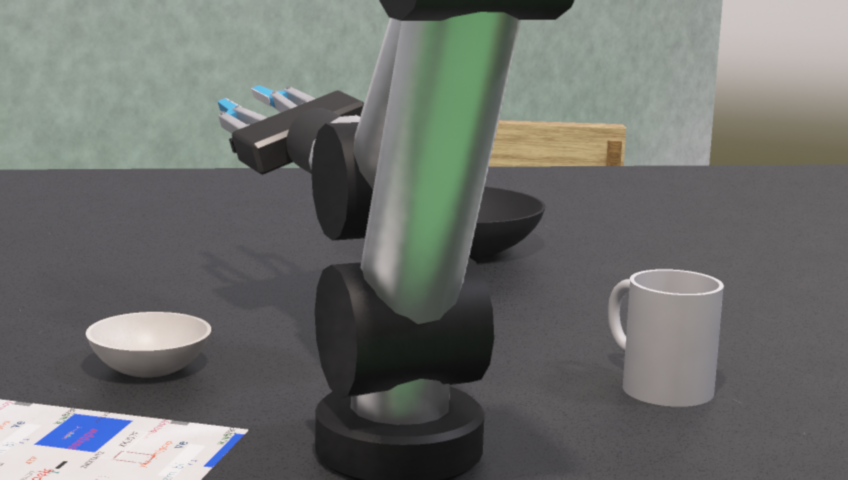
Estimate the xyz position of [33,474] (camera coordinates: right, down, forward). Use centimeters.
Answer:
(-25.9, 15.5, 89.0)

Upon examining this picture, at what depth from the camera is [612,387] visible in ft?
3.551

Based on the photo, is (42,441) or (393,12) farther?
(42,441)

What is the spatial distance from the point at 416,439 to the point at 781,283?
0.643 meters

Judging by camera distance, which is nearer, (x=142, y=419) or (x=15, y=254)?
(x=142, y=419)

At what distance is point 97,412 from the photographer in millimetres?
999

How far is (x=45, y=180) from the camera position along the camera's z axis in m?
1.782

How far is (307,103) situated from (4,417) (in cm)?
38.4

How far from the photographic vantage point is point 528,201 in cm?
152.5

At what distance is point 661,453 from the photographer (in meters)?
0.955

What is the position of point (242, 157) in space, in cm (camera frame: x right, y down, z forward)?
(-15.7, -7.2, 116.4)

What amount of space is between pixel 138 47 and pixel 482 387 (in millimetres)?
3232

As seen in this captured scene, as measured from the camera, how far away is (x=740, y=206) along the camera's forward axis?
174.9 centimetres

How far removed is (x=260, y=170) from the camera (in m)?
1.140

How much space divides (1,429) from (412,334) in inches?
12.46

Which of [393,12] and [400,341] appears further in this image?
[400,341]

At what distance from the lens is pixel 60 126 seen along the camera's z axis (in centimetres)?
396.6
